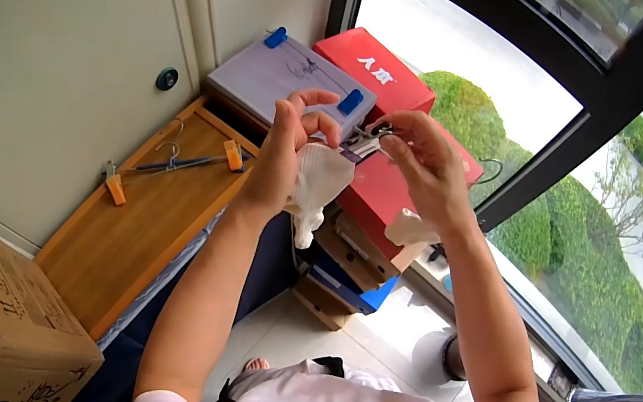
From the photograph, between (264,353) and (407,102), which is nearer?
(407,102)

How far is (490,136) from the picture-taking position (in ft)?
12.48

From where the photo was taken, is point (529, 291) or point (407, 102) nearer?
point (407, 102)

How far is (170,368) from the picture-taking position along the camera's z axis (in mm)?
283

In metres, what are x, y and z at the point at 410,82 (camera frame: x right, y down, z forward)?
(0.215, -0.286, 0.810)

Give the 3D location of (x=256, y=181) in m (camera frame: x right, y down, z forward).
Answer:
(-0.056, -0.017, 0.308)

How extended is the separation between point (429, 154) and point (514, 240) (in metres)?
4.64

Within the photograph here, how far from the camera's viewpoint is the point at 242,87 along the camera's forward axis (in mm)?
674

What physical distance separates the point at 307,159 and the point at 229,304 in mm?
160

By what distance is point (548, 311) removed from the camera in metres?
1.23

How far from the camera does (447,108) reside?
3.67 m

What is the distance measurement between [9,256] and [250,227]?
418mm

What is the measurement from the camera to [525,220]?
426.1cm

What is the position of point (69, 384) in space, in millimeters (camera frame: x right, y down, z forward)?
(-375, 269, 383)

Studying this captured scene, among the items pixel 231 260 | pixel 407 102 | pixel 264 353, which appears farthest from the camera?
pixel 264 353

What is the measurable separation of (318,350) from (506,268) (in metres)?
0.82

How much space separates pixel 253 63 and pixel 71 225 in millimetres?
485

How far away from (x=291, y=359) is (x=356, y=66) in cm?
102.1

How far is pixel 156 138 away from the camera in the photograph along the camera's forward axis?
0.64m

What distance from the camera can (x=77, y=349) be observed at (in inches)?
15.11

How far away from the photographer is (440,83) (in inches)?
151.94

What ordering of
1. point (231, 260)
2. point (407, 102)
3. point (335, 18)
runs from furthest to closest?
point (335, 18), point (407, 102), point (231, 260)
